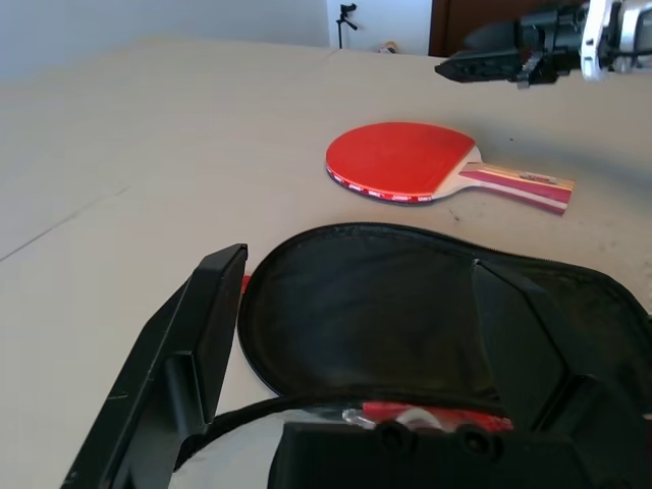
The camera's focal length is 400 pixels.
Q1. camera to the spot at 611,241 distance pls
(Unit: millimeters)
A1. 312

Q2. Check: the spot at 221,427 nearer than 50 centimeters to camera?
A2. Yes.

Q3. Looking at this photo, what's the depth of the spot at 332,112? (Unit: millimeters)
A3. 527

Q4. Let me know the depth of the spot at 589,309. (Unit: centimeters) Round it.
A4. 26

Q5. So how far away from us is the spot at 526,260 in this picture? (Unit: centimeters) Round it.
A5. 29

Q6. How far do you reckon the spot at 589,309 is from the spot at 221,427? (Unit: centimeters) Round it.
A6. 24

